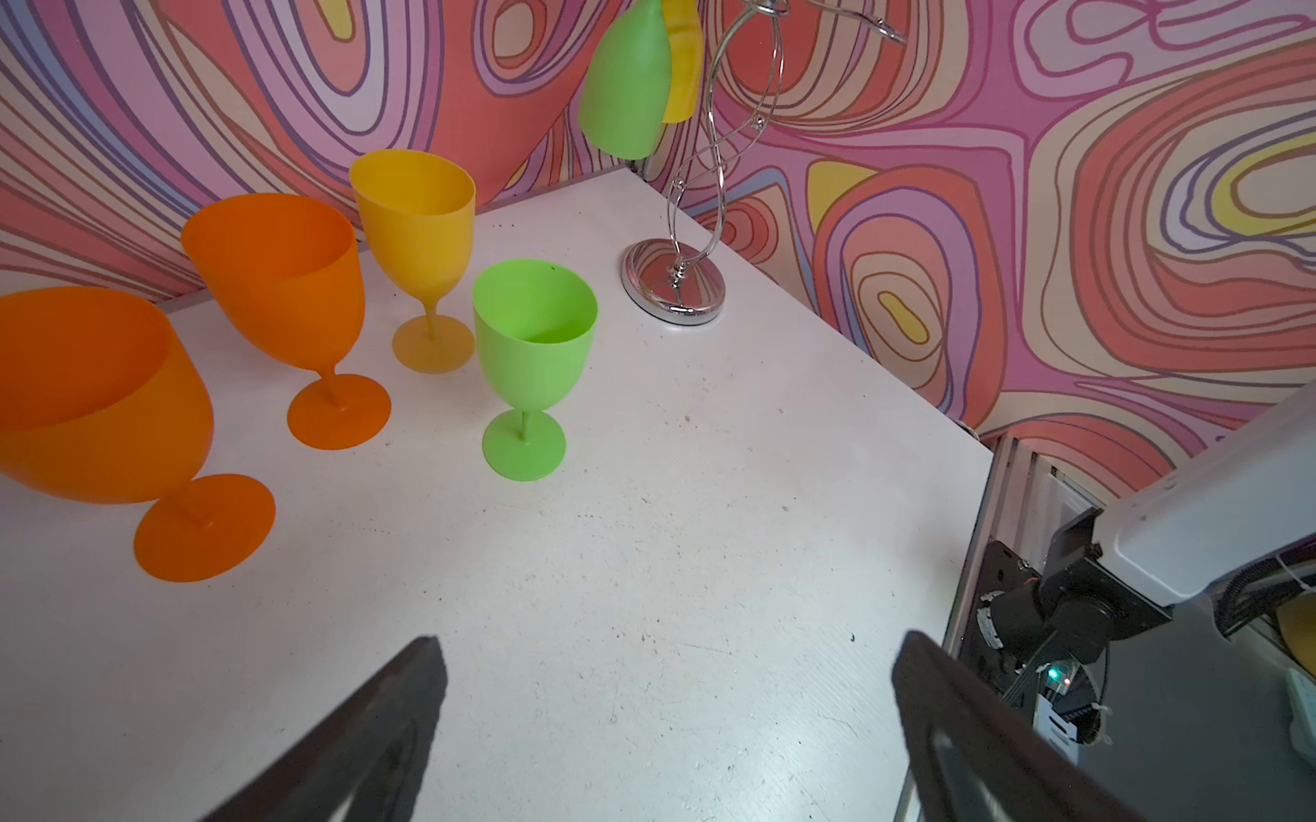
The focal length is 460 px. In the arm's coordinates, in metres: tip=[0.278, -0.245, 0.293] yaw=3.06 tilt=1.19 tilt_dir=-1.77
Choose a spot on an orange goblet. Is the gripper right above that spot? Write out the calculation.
Orange goblet: pixel (271, 246)
Going straight down, the gripper lands at: (536, 777)
Offset right in the picture ~ -0.232 m
Offset up in the picture ~ 0.257 m
Picture right, in the arm's axes = (cos(yaw), sin(yaw)) = (cos(3.06), sin(3.06)) = (-0.997, 0.082)
Picture up, in the arm's axes = (-sin(yaw), cos(yaw)) = (-0.082, -0.997)
Move = offset right * picture right + offset up * picture up = -0.232 * (-0.997, 0.082) + 0.257 * (-0.082, -0.997) = (0.210, -0.275) m
New position = tip + move = (0.278, -0.245) + (0.210, -0.275) = (0.488, -0.520) m
Length of the move = sqrt(0.210**2 + (-0.275)**2) = 0.346 m
Lined up (within 0.02 m)? 0.346 >= 0.02, so no
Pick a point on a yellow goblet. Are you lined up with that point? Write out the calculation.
Yellow goblet: pixel (413, 190)
Going straight down, the gripper lands at: (536, 777)
Offset right in the picture ~ -0.171 m
Offset up in the picture ~ 0.349 m
Picture right, in the arm's axes = (cos(yaw), sin(yaw)) = (cos(3.06), sin(3.06)) = (-0.997, 0.082)
Picture up, in the arm's axes = (-sin(yaw), cos(yaw)) = (-0.082, -0.997)
Move = offset right * picture right + offset up * picture up = -0.171 * (-0.997, 0.082) + 0.349 * (-0.082, -0.997) = (0.142, -0.362) m
New position = tip + move = (0.278, -0.245) + (0.142, -0.362) = (0.420, -0.607) m
Length of the move = sqrt(0.142**2 + (-0.362)**2) = 0.389 m
Lined up (within 0.02 m)? 0.389 >= 0.02, so no
